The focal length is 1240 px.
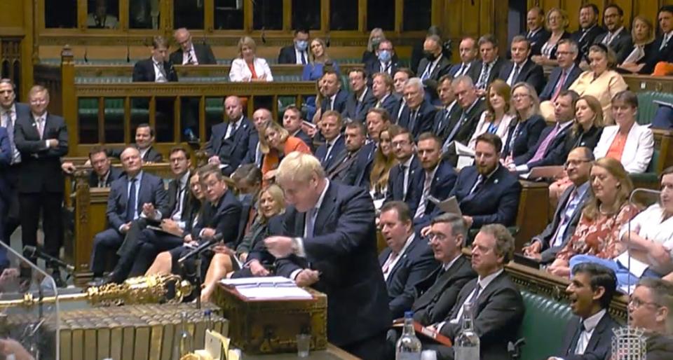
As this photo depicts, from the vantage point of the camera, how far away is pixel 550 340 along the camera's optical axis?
493 centimetres

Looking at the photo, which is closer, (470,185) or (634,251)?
(634,251)

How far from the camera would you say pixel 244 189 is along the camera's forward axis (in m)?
8.45

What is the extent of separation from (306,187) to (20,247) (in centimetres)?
599

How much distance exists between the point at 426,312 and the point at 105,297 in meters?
1.71

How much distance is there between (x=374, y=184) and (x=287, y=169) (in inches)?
154

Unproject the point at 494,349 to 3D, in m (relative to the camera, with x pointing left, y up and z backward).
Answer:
(-0.65, -0.70, -5.09)

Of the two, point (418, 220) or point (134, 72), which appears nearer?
point (418, 220)

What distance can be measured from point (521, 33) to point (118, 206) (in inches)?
236

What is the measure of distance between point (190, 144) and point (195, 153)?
0.70 metres

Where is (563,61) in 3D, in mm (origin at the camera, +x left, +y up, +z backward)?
(-1733, 905, -9438)

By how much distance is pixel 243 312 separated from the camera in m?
4.09

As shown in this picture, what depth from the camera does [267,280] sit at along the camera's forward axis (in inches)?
173

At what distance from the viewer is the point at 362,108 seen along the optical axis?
10.5m

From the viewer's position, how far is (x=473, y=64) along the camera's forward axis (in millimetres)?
10609

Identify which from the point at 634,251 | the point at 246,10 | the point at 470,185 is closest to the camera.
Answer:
the point at 634,251

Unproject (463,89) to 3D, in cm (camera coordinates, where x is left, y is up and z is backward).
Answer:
(-94, 67, -920)

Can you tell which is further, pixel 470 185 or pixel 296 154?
pixel 470 185

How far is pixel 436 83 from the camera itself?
1094 cm

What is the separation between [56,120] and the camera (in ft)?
32.1

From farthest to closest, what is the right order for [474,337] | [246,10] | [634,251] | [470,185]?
[246,10] > [470,185] > [634,251] > [474,337]

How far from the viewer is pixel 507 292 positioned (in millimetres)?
5148

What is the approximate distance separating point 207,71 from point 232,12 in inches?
95.4
